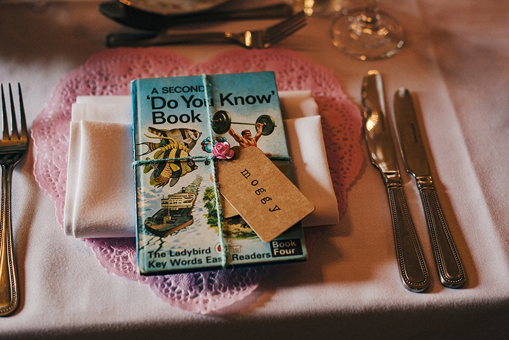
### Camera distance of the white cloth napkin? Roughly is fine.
The white cloth napkin lies at roughly 419 mm from the camera.

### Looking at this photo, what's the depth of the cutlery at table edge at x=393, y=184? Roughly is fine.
Seen from the camera, the cutlery at table edge at x=393, y=184 lies at a depth of 450 mm.

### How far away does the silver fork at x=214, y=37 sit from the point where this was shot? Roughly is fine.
The distance between the camera and the silver fork at x=214, y=37 comes out to 548 mm.

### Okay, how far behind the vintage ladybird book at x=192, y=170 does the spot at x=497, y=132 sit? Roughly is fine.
The spot at x=497, y=132 sits deeper in the scene than the vintage ladybird book at x=192, y=170, by 81 mm.

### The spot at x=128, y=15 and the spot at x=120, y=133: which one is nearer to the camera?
Between the spot at x=120, y=133 and the spot at x=128, y=15, the nearer to the camera turns out to be the spot at x=120, y=133.

